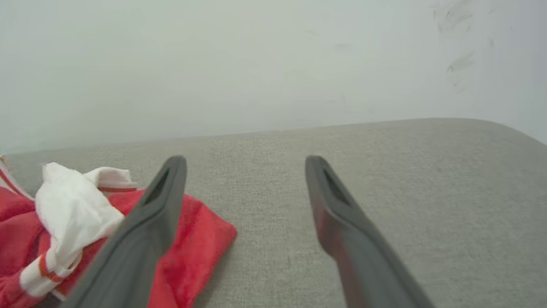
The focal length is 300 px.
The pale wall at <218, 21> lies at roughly fifty centimetres from the camera.
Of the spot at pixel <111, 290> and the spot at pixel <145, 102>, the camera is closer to the spot at pixel <111, 290>.
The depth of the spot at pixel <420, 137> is thirty-eight centimetres.
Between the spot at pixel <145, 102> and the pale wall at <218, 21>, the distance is twenty-one centimetres.
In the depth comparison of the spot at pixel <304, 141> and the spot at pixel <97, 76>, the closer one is the spot at pixel <304, 141>.
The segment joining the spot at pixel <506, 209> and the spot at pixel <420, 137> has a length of thirteen centimetres.
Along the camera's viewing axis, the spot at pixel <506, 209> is twenty-seven centimetres out.
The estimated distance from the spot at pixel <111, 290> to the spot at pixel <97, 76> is fifty-nine centimetres.
